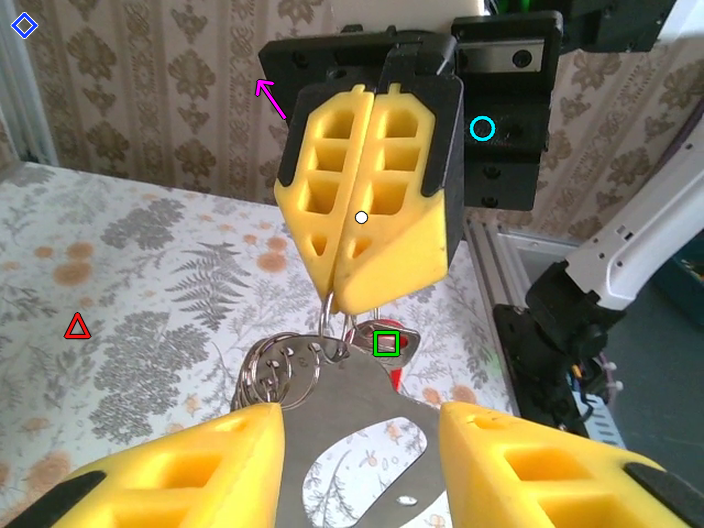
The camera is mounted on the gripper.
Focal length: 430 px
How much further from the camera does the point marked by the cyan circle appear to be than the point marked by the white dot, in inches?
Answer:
~1.5 in
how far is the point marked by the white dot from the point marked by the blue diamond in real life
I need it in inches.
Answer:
~28.9 in
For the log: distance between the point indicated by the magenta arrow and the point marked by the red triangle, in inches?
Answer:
~16.0 in
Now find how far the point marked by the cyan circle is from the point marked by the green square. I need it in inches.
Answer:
~3.3 in
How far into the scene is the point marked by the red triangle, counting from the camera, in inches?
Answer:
~18.0 in
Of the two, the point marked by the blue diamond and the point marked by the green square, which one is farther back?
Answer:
the point marked by the blue diamond
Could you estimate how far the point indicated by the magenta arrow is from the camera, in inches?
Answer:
~24.7 in
